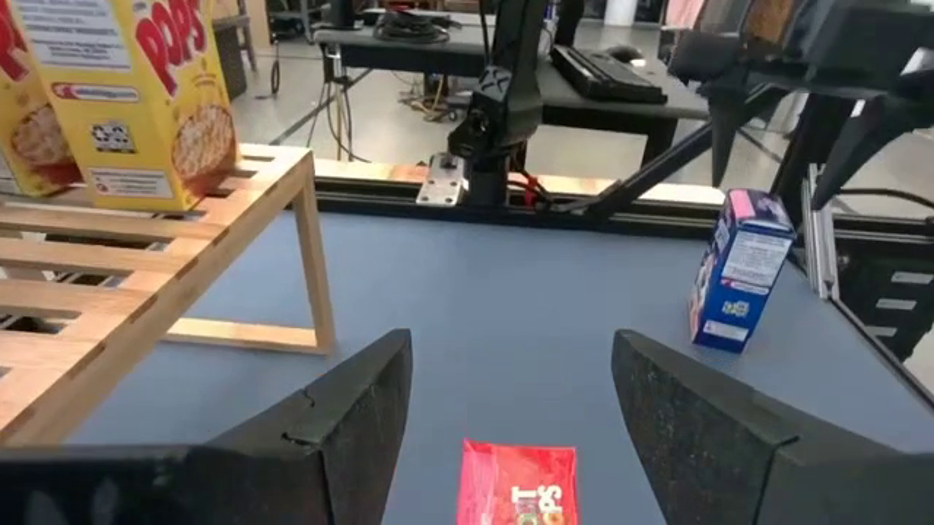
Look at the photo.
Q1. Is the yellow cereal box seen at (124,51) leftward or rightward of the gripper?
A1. left

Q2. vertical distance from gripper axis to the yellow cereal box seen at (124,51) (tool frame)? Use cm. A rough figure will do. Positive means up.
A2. 7

